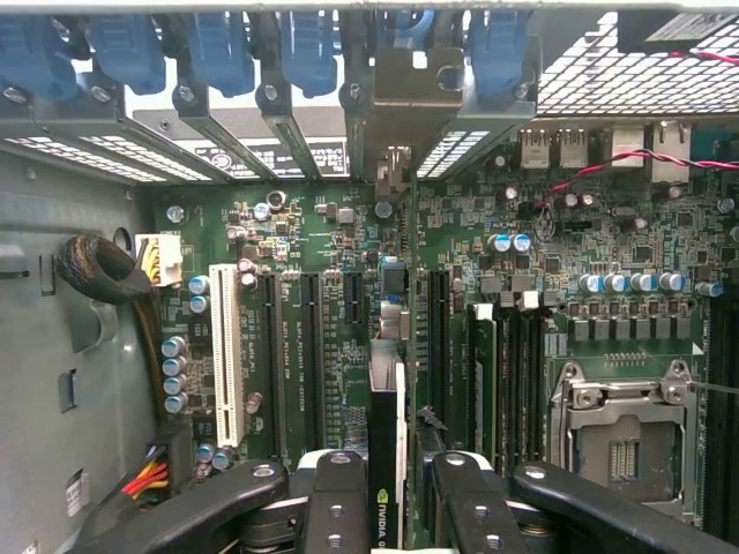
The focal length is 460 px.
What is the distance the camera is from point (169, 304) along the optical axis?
0.220 meters

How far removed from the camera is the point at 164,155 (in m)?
0.152

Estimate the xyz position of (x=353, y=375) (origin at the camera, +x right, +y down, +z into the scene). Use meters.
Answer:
(-0.007, 0.046, 0.225)

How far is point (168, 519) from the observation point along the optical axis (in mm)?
80

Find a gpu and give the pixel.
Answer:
(383,438)

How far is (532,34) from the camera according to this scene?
10.2 centimetres

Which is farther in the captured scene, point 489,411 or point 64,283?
point 489,411

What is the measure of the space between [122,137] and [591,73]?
0.455 ft

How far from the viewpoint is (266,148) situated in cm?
15.4

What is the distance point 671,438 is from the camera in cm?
23.0

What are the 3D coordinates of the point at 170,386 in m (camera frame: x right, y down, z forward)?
(-0.095, 0.050, 0.217)

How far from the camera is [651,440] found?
230 millimetres

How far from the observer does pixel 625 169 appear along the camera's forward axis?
198mm

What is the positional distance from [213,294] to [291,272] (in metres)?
0.038

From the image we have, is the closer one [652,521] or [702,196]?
[652,521]

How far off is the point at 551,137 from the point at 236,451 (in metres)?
0.213

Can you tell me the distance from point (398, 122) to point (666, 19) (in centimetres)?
5.9

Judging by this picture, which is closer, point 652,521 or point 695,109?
point 652,521
